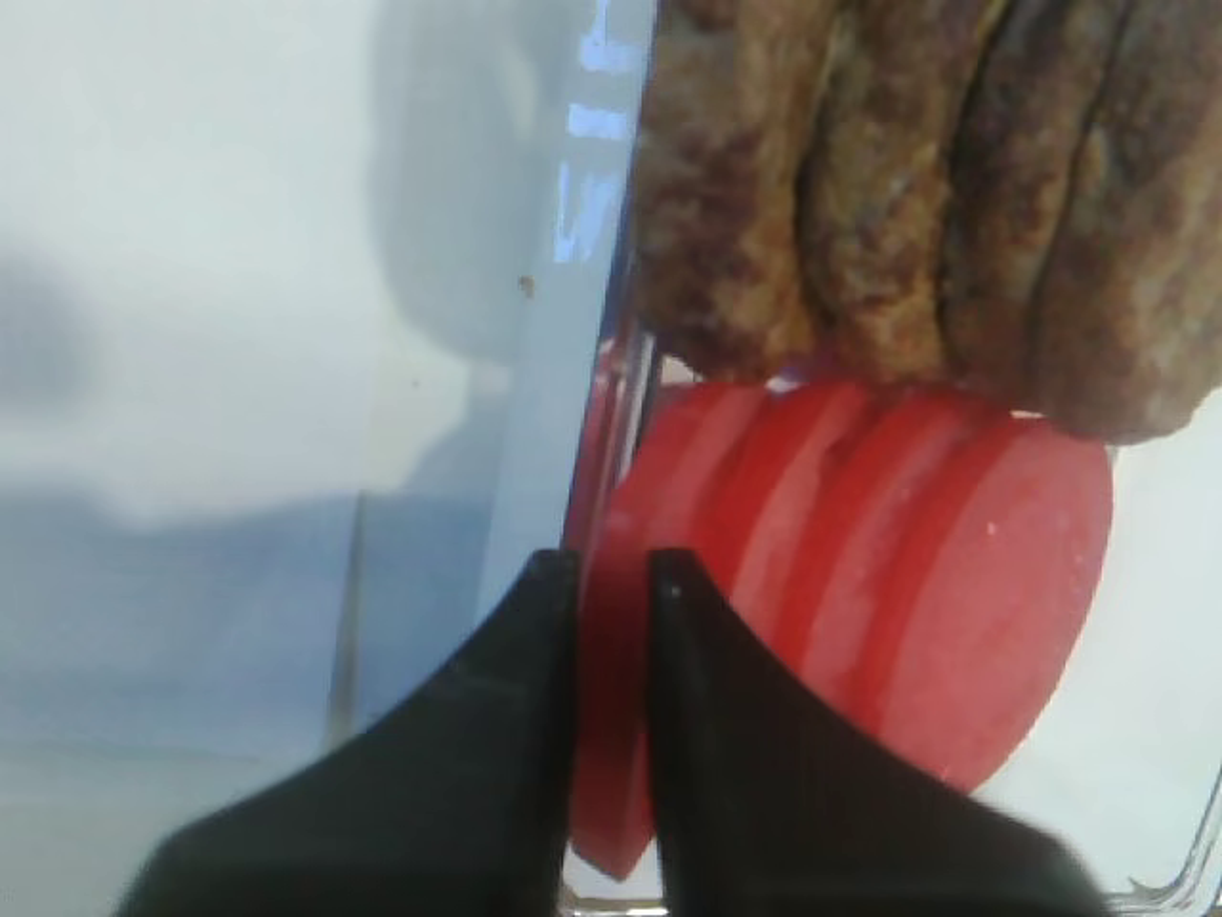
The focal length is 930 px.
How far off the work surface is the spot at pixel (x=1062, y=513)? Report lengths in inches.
0.7
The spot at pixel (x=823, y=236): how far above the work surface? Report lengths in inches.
2.0
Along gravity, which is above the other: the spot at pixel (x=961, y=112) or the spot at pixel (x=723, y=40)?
spot at pixel (x=723, y=40)
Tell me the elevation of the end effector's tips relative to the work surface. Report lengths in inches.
2.2
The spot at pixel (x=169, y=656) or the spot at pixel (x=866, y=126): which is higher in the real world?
spot at pixel (x=866, y=126)
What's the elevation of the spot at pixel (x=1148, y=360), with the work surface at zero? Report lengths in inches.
2.3
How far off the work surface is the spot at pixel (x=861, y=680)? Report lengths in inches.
1.5
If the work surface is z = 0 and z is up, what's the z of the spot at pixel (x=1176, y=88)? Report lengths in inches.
2.5
